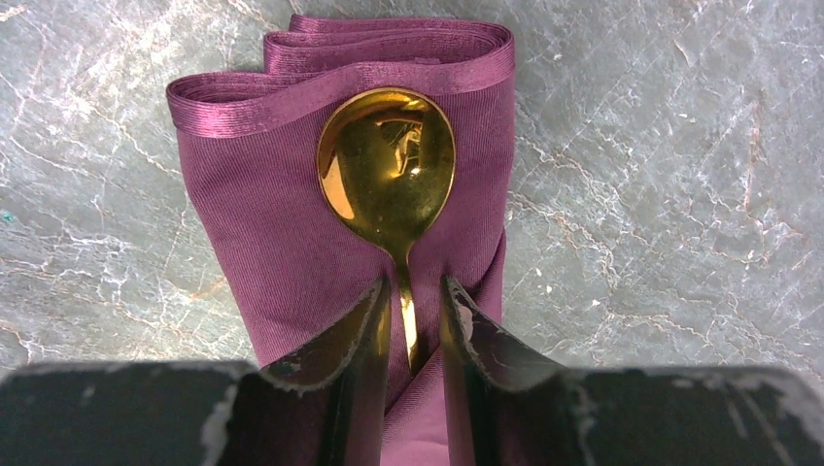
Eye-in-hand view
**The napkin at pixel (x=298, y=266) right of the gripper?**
no

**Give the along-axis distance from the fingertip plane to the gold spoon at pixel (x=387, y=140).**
2.1 cm

